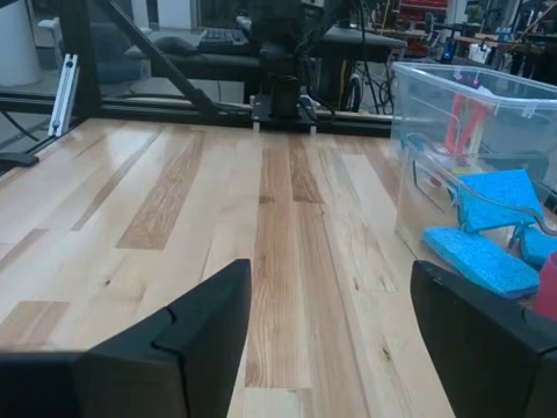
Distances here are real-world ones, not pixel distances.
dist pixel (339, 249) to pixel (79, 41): 57.6 cm
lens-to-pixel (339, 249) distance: 35.0 cm
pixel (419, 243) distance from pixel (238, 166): 23.5 cm
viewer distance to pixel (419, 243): 36.6 cm
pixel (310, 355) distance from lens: 25.6 cm
